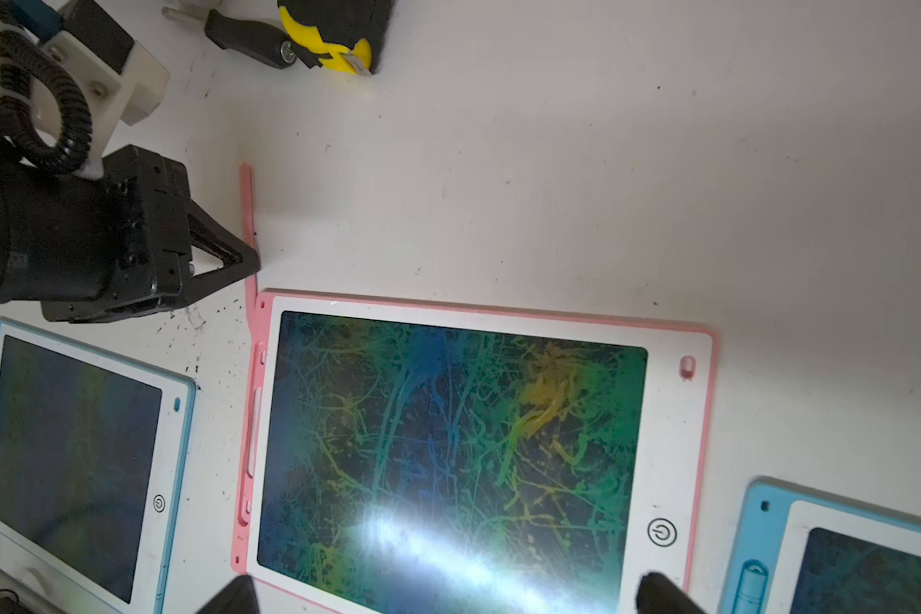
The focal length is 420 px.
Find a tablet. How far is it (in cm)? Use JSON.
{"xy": [83, 424], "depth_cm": 36.0}
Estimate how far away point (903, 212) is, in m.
0.178
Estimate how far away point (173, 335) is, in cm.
32.5
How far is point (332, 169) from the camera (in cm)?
27.8
